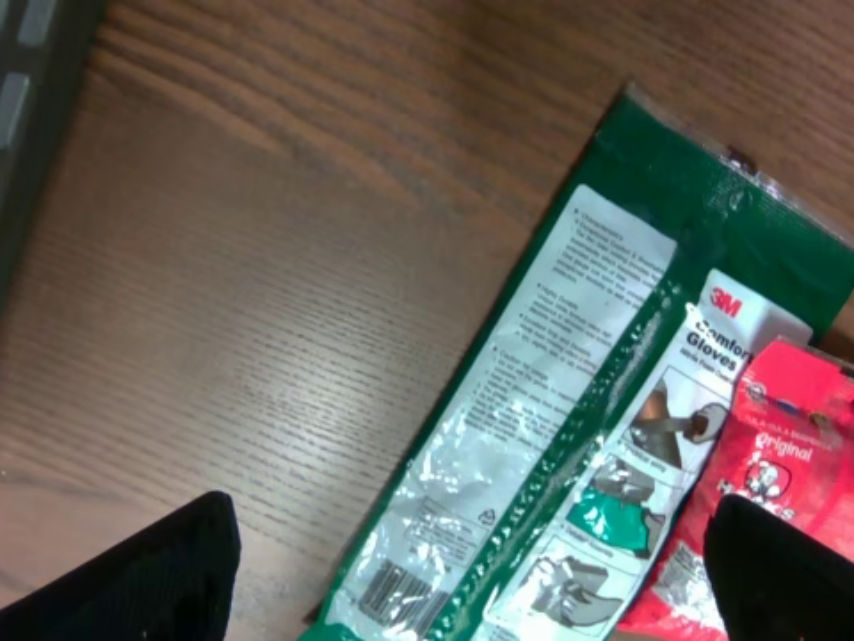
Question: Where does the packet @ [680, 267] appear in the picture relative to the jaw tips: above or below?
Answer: Above.

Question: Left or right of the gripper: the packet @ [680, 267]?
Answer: Right.

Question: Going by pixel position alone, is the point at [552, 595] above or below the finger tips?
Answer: Below.

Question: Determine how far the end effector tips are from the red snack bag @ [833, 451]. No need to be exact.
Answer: About 22 centimetres.

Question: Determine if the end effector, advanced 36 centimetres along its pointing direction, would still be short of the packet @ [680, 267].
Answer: Nope.

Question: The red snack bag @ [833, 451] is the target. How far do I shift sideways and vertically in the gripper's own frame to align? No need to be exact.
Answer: Right by 16 centimetres, then down by 9 centimetres.

